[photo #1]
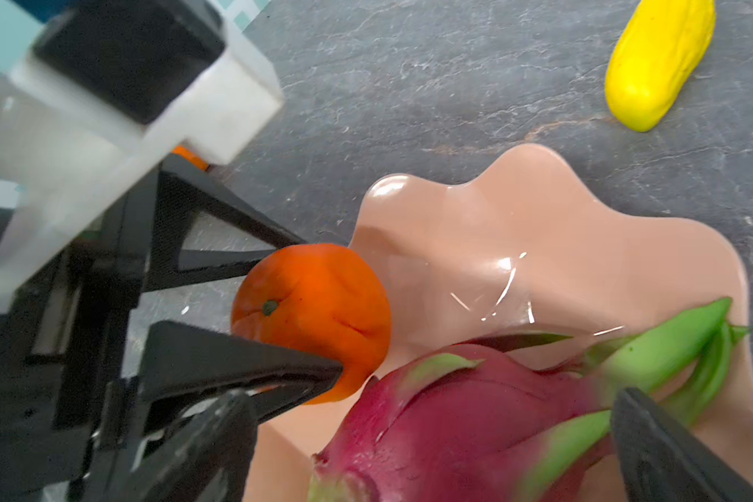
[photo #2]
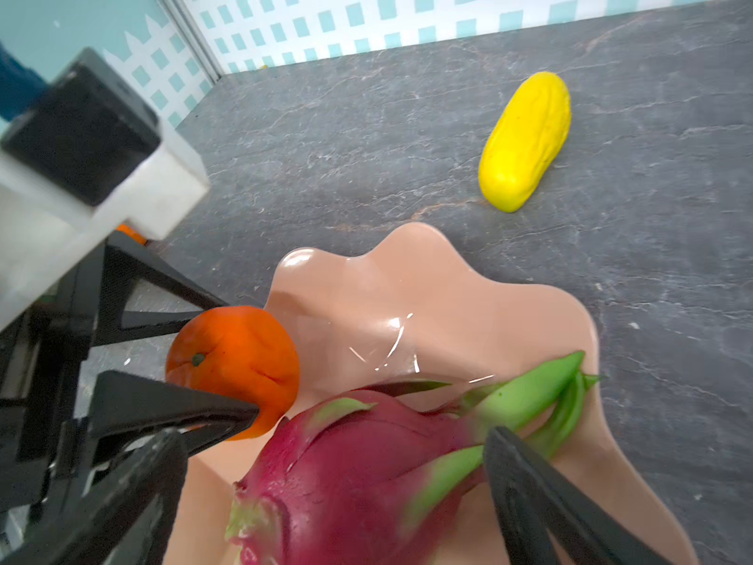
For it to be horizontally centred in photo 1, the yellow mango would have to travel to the left.
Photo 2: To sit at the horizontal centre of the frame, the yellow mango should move left.
